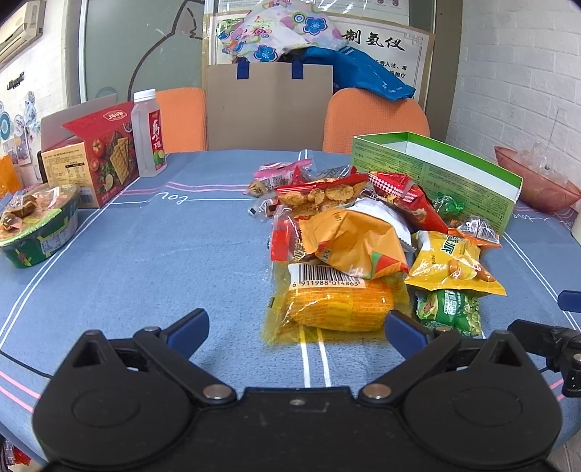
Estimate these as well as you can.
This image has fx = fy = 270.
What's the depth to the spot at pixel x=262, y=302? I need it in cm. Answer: around 21.1 centimetres
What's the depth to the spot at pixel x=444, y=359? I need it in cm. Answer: around 7.3 centimetres
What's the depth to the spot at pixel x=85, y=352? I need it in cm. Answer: around 6.7 centimetres
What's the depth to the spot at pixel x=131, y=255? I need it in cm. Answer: around 24.7 centimetres
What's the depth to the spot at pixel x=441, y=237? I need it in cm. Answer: around 22.0 centimetres
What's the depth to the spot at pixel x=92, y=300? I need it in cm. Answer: around 19.1 centimetres
